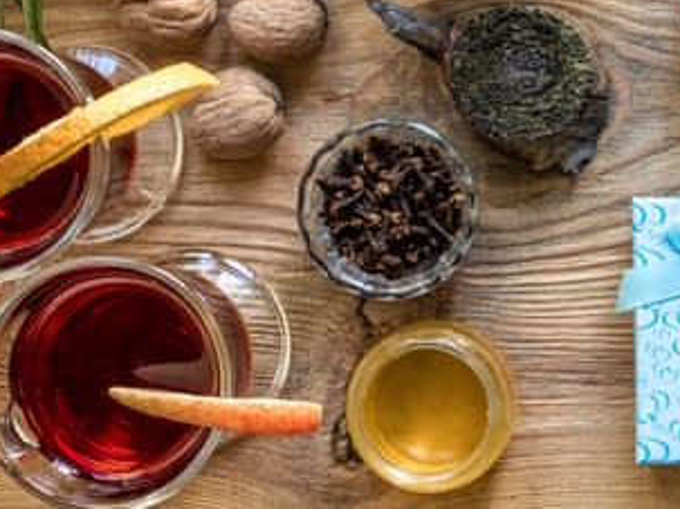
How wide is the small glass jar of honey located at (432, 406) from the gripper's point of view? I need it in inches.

around 2.5 in

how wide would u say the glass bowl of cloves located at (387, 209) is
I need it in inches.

around 2.6 in

